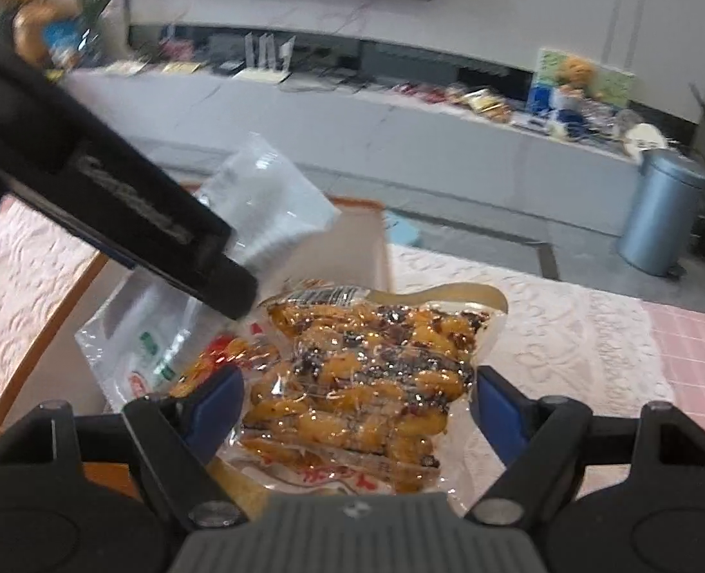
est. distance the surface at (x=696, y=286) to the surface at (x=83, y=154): 1.91m.
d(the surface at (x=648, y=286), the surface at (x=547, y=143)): 0.62m.
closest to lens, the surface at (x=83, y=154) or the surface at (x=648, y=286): The surface at (x=83, y=154).
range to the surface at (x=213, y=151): 1.90m.
